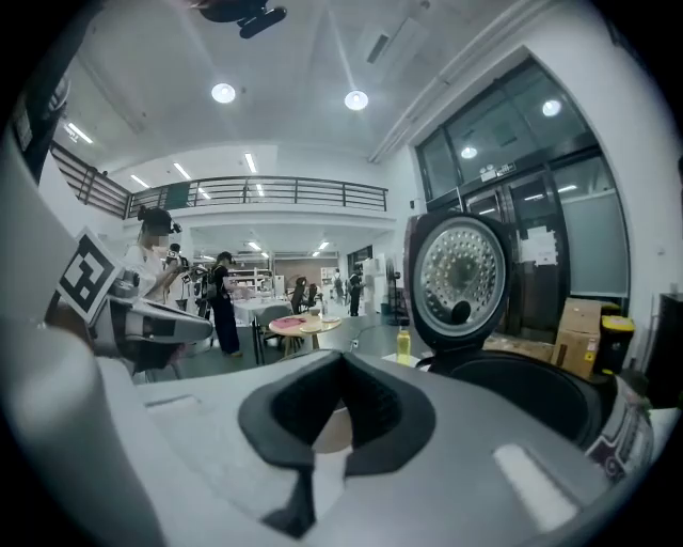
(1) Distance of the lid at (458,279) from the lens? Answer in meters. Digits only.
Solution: 0.274
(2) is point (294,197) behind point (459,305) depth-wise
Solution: yes
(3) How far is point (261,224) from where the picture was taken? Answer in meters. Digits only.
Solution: 3.414
